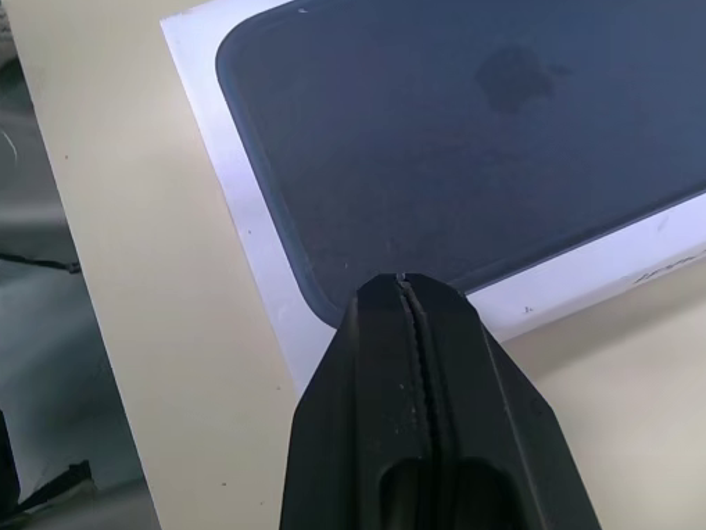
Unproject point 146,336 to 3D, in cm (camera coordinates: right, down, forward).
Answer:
(-4.9, 1.7, 13.0)

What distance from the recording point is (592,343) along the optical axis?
0.115 metres

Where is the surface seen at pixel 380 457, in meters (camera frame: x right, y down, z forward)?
(0.003, 0.020, 0.057)

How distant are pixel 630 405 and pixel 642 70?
7.0 centimetres

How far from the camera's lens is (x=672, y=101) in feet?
0.356

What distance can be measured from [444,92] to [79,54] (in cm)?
11.0

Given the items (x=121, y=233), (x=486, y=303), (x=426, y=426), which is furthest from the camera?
(x=121, y=233)

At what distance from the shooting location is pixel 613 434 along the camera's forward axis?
11.3 centimetres

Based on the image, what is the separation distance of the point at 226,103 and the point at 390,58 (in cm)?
3.7

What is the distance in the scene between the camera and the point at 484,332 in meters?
0.074

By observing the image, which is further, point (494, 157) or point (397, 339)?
point (494, 157)

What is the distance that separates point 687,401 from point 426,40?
0.310 feet

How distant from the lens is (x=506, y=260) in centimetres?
10.3

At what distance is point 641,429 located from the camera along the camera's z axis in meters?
0.114

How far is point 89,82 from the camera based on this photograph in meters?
0.152

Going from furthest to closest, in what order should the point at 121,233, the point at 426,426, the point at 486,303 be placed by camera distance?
the point at 121,233, the point at 486,303, the point at 426,426

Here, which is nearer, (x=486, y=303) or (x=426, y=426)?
(x=426, y=426)

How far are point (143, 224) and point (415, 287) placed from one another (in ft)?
0.273

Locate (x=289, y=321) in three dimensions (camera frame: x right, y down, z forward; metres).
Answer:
(-0.012, 0.011, 0.106)

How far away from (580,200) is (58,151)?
0.436ft

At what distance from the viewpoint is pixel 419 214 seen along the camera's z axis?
10.7 cm

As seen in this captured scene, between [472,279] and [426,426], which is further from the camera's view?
[472,279]

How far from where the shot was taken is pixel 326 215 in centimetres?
10.9
